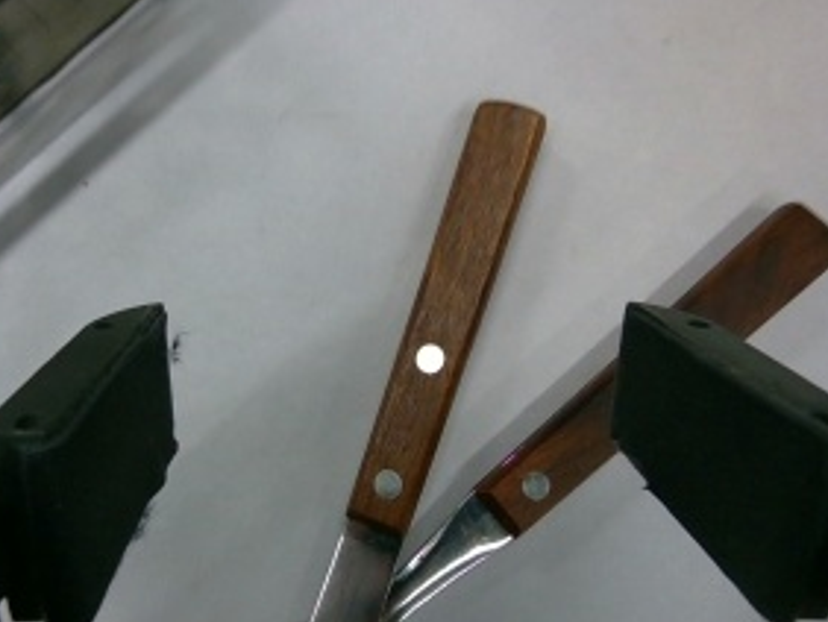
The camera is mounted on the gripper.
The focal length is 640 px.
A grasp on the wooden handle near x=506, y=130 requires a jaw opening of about 1.4 cm.
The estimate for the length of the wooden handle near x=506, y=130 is 9.6 cm.
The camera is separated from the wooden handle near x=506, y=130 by 14.2 cm.
